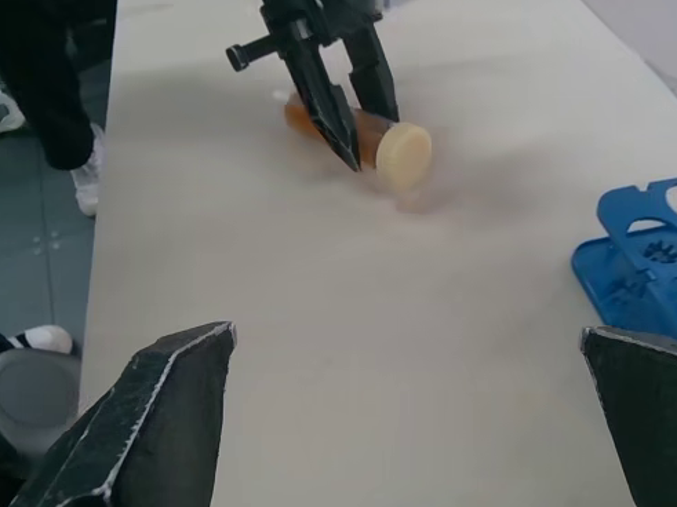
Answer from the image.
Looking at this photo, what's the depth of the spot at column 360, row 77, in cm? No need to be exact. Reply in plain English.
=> Looking through the camera, the spot at column 360, row 77 is about 34 centimeters away.
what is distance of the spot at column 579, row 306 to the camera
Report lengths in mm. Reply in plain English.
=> The depth of the spot at column 579, row 306 is 268 millimeters.
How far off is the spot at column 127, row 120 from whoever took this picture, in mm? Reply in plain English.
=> Looking through the camera, the spot at column 127, row 120 is about 381 millimeters away.
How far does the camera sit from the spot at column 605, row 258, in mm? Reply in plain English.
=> The z-distance from the camera to the spot at column 605, row 258 is 273 millimeters.
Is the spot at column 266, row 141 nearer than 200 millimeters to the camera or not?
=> No.
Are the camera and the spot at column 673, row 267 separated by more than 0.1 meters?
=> Yes.
